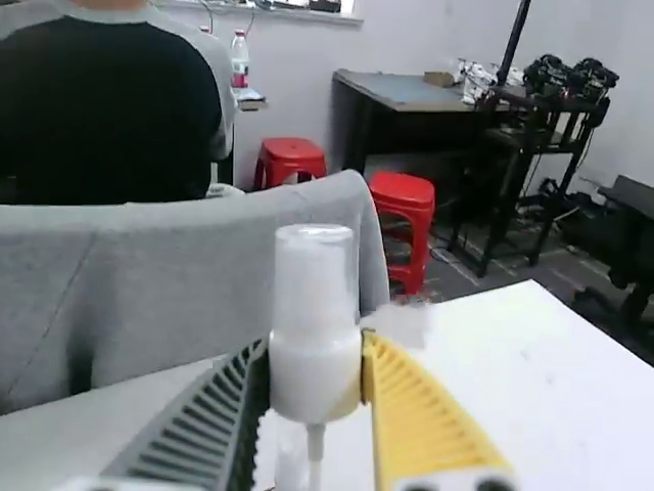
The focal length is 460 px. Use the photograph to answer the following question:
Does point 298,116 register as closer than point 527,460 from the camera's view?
No

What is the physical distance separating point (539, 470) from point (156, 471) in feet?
1.458

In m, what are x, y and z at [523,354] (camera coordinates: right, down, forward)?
(0.235, 0.130, 0.531)

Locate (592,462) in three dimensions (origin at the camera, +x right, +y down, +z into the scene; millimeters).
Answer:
(257, 208, 433)

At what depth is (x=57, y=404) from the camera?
16.66 inches

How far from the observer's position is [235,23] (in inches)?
52.33

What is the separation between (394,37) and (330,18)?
259 mm

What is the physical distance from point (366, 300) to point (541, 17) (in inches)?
60.89

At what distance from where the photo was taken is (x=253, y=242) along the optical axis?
1.424ft

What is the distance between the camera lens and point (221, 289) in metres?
0.446

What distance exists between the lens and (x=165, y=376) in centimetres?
45.5

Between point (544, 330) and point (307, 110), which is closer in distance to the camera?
point (544, 330)

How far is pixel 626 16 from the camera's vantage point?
143.8 centimetres

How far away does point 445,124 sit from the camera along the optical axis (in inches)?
60.99

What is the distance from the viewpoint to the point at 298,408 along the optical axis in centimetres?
11.0

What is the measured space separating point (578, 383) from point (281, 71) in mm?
1242

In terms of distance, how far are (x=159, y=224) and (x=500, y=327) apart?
1.346 feet

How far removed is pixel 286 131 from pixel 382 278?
1117 millimetres

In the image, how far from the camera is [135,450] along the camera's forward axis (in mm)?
81

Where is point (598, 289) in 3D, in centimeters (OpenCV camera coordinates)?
(91.2, 16.0, 151.4)
